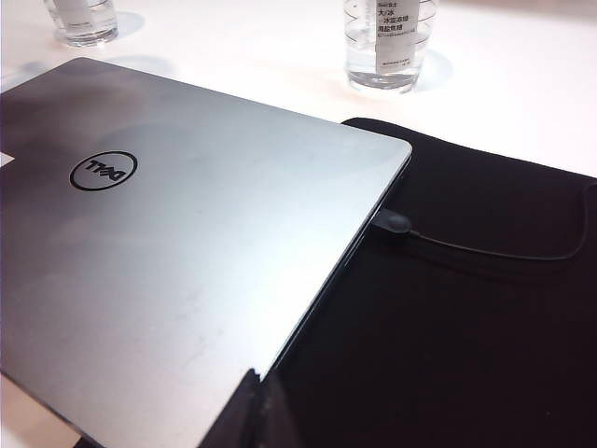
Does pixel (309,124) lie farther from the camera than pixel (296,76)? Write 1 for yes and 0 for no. 0
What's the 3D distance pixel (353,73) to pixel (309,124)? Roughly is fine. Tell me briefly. Somewhere around 11 cm.
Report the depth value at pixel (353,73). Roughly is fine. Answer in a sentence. Its depth is about 37 cm.
